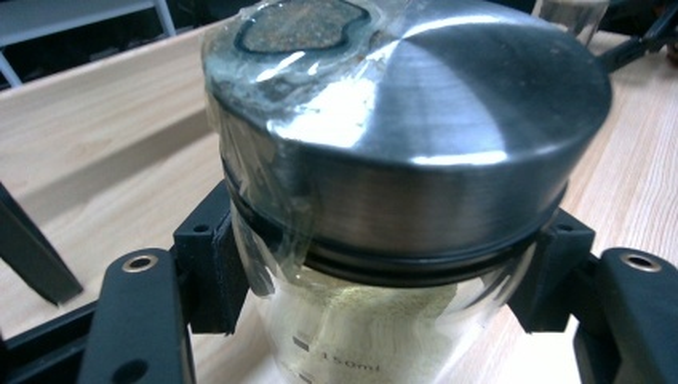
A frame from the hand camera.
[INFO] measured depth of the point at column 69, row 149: 302 mm
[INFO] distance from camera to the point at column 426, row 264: 62 mm
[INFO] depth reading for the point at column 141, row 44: 2196 mm
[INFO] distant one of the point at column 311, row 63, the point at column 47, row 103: The point at column 47, row 103
